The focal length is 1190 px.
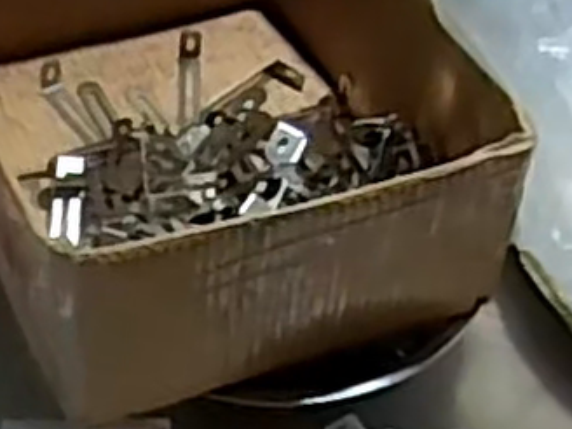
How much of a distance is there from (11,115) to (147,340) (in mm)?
249

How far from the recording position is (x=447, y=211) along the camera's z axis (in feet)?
1.89

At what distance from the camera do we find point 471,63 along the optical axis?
0.62 metres

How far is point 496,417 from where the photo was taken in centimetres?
69.6

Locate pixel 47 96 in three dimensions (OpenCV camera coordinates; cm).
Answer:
(-15.1, -7.5, 74.5)

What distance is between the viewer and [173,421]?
656 millimetres

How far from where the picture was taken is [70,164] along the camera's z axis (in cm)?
68.3

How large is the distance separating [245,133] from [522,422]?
230mm

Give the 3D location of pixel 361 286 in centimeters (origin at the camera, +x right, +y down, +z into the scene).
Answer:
(3.7, 3.6, 59.0)

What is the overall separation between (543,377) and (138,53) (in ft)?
1.09

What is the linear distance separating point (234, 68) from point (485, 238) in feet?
0.80

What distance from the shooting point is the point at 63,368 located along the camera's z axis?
55.4cm

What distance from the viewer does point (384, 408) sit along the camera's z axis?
0.69m

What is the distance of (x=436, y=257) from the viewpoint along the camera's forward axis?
0.60m

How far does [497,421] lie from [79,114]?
0.32 metres

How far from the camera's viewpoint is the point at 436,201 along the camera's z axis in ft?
1.86

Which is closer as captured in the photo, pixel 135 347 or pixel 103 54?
pixel 135 347

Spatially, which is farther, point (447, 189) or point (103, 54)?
point (103, 54)

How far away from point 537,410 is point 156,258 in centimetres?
28.9

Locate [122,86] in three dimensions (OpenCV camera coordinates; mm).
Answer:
(-106, -84, 771)
